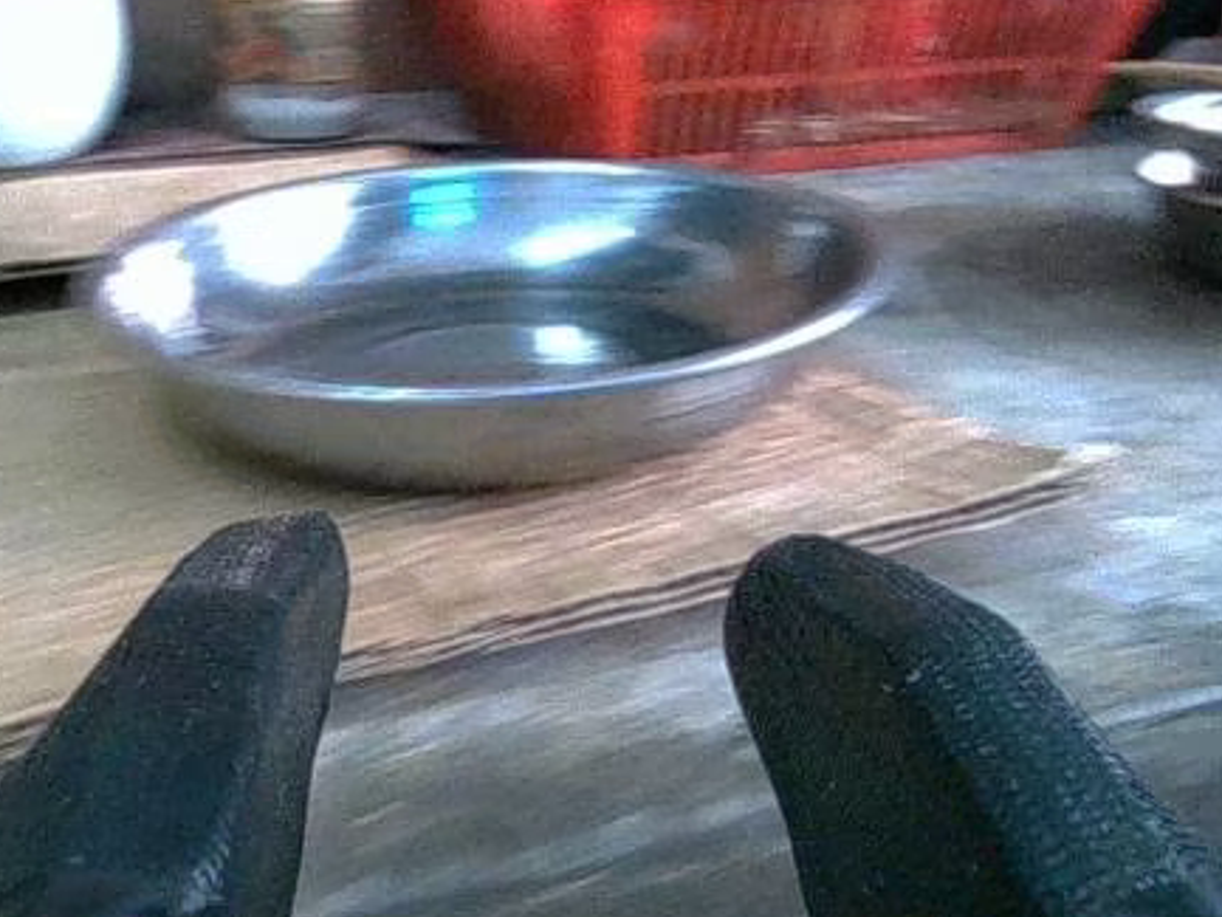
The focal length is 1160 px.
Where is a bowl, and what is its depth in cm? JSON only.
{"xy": [495, 323], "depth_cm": 27.6}
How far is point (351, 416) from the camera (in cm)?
18.2
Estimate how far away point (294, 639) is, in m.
0.080
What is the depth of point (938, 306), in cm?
31.3
